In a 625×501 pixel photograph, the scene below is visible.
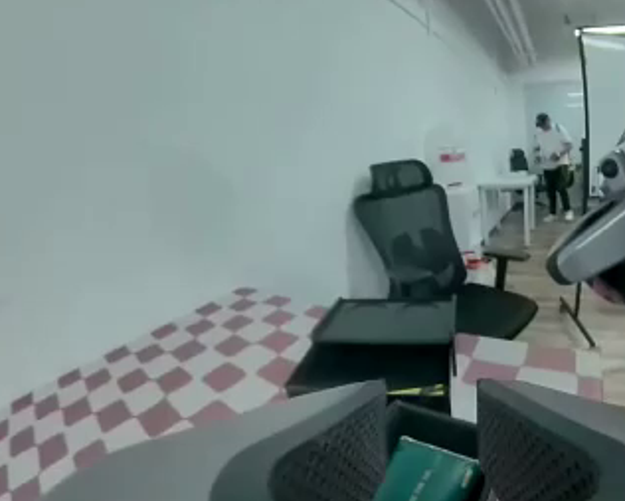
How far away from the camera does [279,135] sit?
3.694ft

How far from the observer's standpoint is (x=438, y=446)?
0.268 metres

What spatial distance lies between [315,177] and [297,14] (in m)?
0.701

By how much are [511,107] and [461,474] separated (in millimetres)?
5239

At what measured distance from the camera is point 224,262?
1.016 m

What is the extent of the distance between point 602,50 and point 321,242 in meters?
1.686

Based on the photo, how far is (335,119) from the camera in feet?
4.309

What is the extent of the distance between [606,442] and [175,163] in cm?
100.4

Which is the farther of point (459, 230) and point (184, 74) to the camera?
point (459, 230)

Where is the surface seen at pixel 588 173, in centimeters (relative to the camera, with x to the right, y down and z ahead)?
(129.1, -37.8, 98.6)

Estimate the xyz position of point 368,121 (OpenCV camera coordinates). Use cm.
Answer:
(26.2, -67.3, 147.4)

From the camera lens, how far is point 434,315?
1.588 ft

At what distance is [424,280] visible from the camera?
36.54 inches

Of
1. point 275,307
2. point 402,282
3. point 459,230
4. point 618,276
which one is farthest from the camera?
point 459,230

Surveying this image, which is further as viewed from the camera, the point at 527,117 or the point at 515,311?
the point at 527,117

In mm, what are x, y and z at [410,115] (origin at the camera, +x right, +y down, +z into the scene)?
(587, -884, 1758)

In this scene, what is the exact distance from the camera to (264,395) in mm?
510

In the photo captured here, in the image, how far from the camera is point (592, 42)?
0.812 m

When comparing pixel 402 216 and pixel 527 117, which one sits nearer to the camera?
pixel 402 216

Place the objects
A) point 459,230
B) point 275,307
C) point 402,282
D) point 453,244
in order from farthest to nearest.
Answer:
point 459,230
point 453,244
point 402,282
point 275,307

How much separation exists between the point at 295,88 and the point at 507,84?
4382 millimetres

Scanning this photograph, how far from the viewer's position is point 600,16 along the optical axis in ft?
7.130

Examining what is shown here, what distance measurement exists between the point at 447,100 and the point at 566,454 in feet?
8.867
